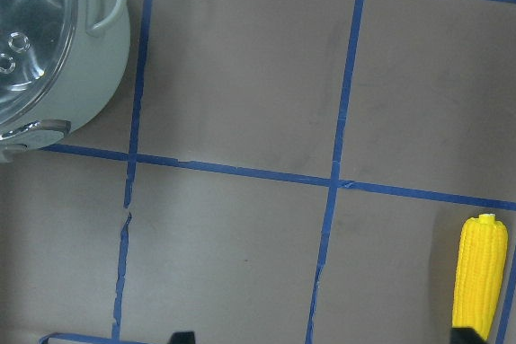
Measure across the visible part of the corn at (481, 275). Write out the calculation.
Physical size ≈ 4.7 cm
Opposite edges: (457, 272), (501, 278)
Size in the image = sqrt((501 - 457)^2 + (278 - 272)^2) = 44 px
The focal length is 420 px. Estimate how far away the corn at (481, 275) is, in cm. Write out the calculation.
Distance from the camera = focal length * physical size / size in the image = 420 * 4.7 / 44 = 44.9 cm
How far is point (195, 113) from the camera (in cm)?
49.1
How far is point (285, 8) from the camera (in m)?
0.475
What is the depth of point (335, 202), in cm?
50.3
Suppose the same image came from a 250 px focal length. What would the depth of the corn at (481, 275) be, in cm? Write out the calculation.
Distance from the camera = focal length * physical size / size in the image = 250 * 4.7 / 44 = 26.7 cm
